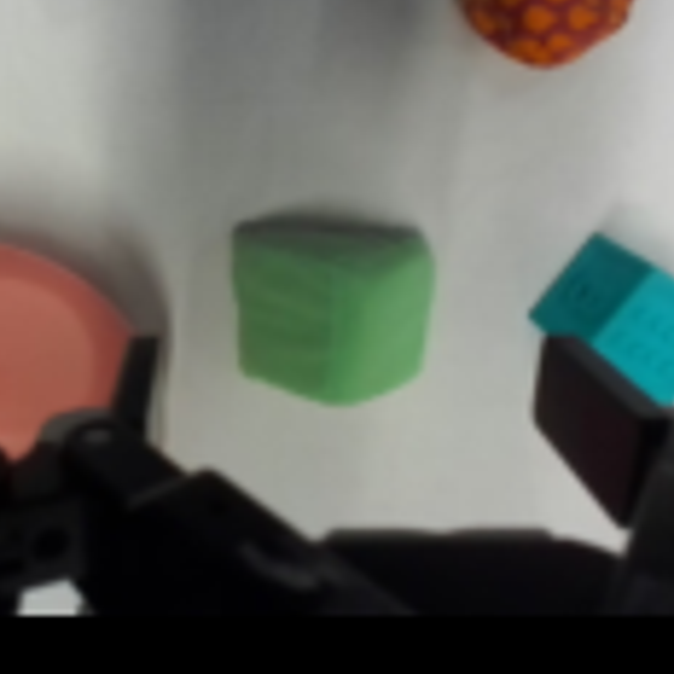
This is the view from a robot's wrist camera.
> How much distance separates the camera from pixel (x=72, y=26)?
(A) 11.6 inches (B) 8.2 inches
A
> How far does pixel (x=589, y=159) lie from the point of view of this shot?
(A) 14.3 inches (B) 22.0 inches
A
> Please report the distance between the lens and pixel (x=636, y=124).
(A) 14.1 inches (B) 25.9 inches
A
